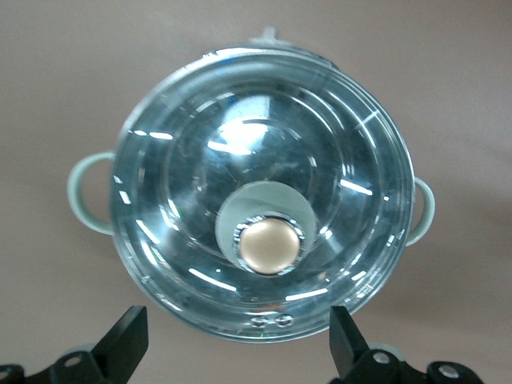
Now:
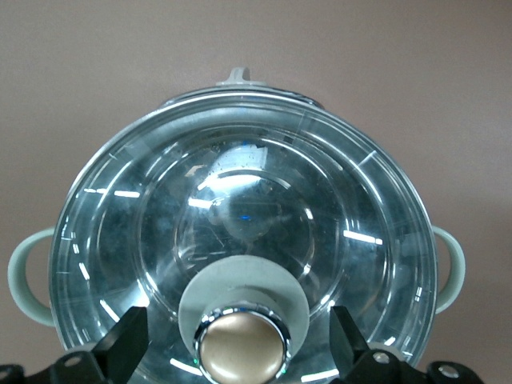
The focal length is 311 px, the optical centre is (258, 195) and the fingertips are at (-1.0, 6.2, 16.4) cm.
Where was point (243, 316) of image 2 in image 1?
[271, 222]
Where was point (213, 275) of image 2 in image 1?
[246, 194]
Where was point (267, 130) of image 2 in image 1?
[284, 86]
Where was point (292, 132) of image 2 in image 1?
[308, 89]
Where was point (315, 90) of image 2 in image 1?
[328, 52]
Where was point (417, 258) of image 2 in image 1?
[397, 209]
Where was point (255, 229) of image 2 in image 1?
[266, 171]
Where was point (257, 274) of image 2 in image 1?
[280, 194]
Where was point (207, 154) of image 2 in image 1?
[231, 103]
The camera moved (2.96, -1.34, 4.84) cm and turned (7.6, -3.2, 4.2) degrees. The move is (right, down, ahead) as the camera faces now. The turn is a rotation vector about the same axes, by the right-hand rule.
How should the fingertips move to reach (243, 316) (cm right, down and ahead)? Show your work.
In image 1: (271, 222)
Lens distortion: small
Corrected for the turn = (271, 222) rotated by (-7.6, 3.2, -4.2) degrees = (292, 263)
Shift in y = 263 - 316 = -53 px
Pixels from centre = 263 - 195 = 68 px
Depth = (focal length * move down - pixels from centre * move ahead) / shift = (311 * (-1.34) - 68 * 4.84) / (-53) = (-416.74 - 329.12) / (-53) = -745.86 / (-53) = 14.1 cm
Right of the camera = (x - centre x) * depth / focal length = (243 - 258) * 14.1 / 311 = -0.7 cm
Down from the camera = (y - centre y) * depth / focal length = (316 - 195) * 14.1 / 311 = 5.5 cm
From the fingertips = (right, down, depth) - fingertips = (-0.7, 5.5, 14.1) - (-1.0, 6.2, 16.4) = (0.3, -0.7, -2.3) cm
Would closing now pinch that exact spot? yes
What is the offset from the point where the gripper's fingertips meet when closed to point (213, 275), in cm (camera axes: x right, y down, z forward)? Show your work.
In image 1: (246, 194)
Lens distortion: small
Corrected for the turn = (246, 194) rotated by (-7.6, 3.2, -4.2) degrees = (265, 236)
Shift in x = 265 - 213 = 52 px
Pixels from centre = 265 - 258 = 7 px
Depth = (focal length * move right - pixels from centre * move ahead) / shift = (311 * 2.96 - 7 * 4.84) / 52 = (920.56 - 33.88) / 52 = 886.68 / 52 = 17.1 cm
Right of the camera = (x - centre x) * depth / focal length = (213 - 258) * 17.1 / 311 = -2.5 cm
Down from the camera = (y - centre y) * depth / focal length = (275 - 195) * 17.1 / 311 = 4.4 cm
From the fingertips = (right, down, depth) - fingertips = (-2.5, 4.4, 17.1) - (-1.0, 6.2, 16.4) = (-1.5, -1.8, 0.7) cm
Would closing now pinch that exact spot? maybe
